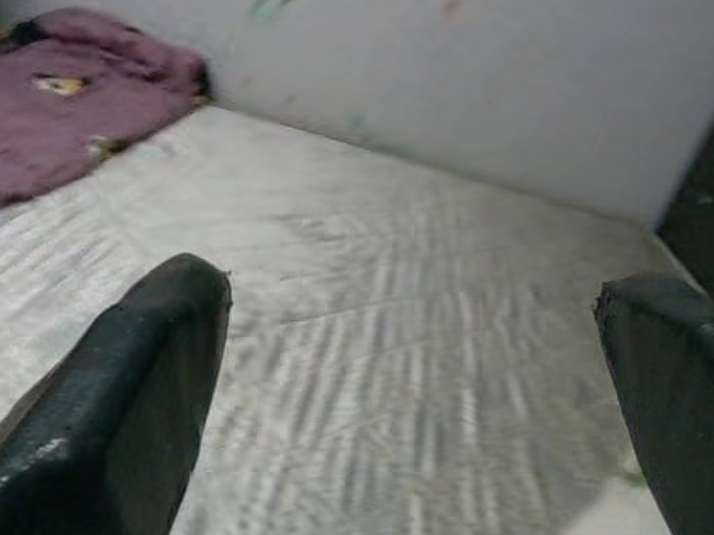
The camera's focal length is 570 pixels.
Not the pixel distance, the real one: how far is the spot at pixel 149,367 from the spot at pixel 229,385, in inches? around 23.8 in
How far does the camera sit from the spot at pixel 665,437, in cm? around 8.1 cm
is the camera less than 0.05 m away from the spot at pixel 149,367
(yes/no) no
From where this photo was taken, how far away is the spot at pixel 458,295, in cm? around 95.0 cm
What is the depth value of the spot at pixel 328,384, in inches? around 27.1 in
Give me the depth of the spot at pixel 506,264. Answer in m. around 1.098 m
